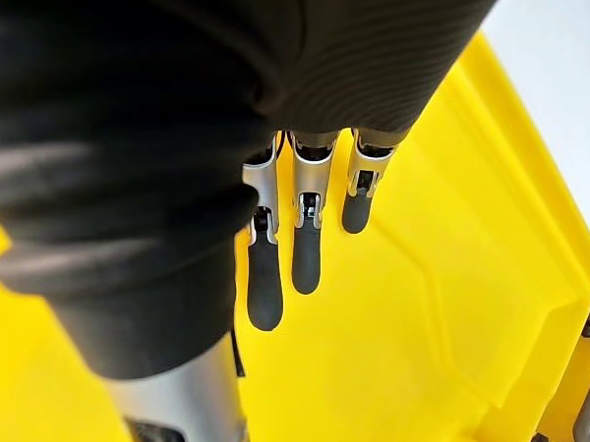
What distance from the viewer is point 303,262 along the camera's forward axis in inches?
6.09

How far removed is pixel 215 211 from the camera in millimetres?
60

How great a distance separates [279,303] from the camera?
151mm

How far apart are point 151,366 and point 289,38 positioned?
73mm

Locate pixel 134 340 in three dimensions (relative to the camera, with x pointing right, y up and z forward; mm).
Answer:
(-33, -24, 59)

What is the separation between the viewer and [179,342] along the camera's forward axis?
0.205 feet

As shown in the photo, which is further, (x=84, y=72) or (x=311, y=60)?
(x=311, y=60)

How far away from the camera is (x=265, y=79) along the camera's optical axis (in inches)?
2.44

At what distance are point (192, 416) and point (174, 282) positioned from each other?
0.03 metres

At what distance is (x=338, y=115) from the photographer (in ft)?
0.27

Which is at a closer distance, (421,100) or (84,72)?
(84,72)

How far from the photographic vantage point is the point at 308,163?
0.13 m

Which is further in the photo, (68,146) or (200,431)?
(200,431)

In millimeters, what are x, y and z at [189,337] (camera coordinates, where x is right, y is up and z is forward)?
(-23, -25, 63)

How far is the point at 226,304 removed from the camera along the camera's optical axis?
0.228 ft

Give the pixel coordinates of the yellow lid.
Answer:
(444,277)

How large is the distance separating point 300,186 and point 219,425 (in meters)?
0.10
